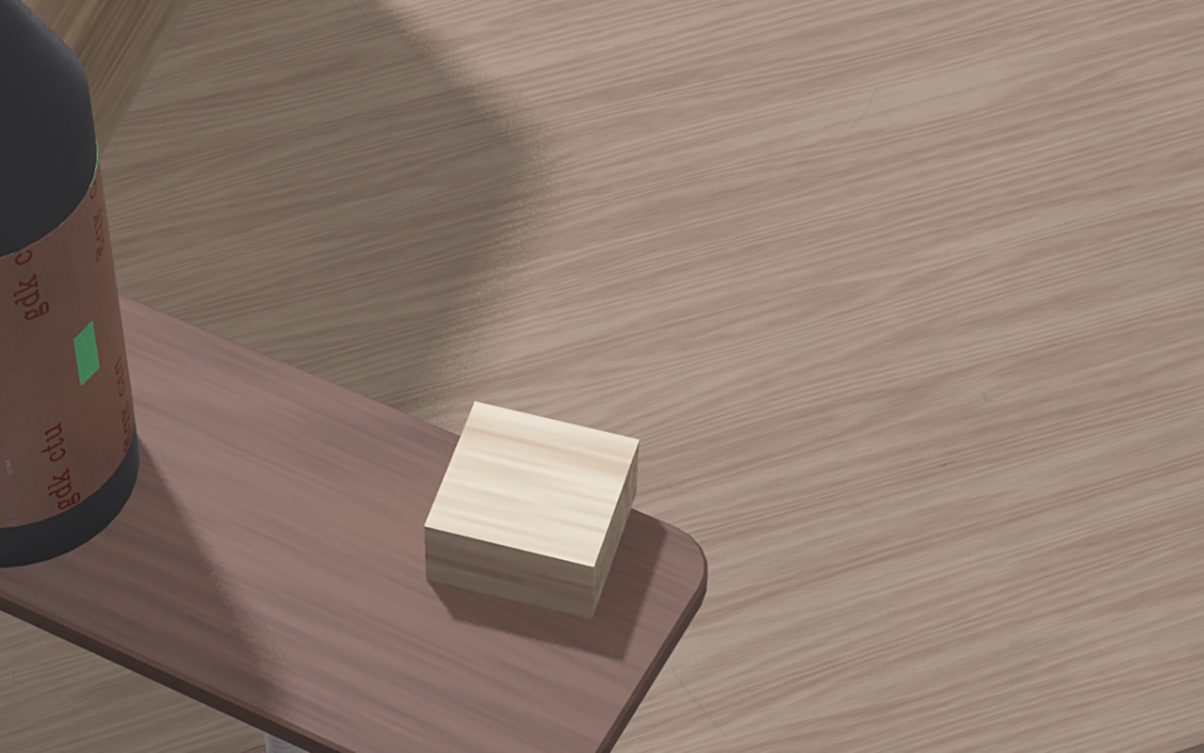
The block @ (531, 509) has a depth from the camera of 71.1 centimeters.
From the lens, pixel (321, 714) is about 69.7 centimeters away.
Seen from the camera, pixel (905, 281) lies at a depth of 97.9 centimeters.
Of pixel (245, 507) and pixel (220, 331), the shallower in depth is pixel (245, 507).
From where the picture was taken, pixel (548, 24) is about 105.1 centimeters away.
